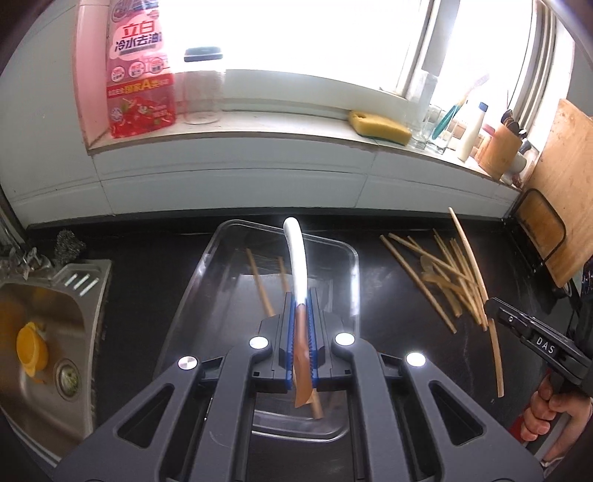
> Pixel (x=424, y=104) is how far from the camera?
32.6 cm, roughly.
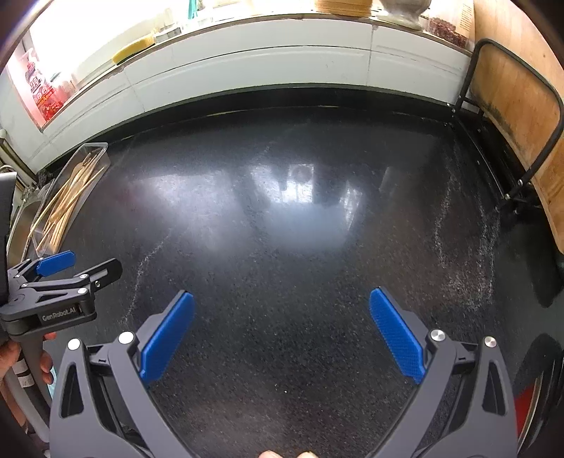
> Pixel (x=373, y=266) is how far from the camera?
20.4 cm, roughly.
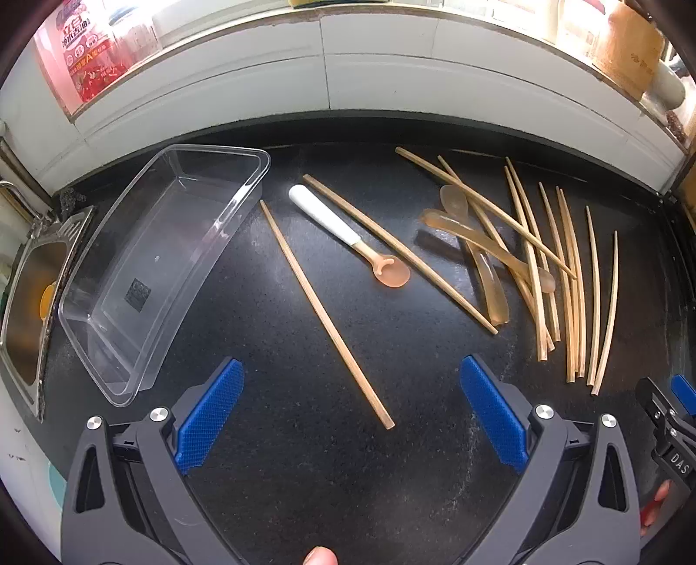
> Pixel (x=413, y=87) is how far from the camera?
23.2 cm, roughly.
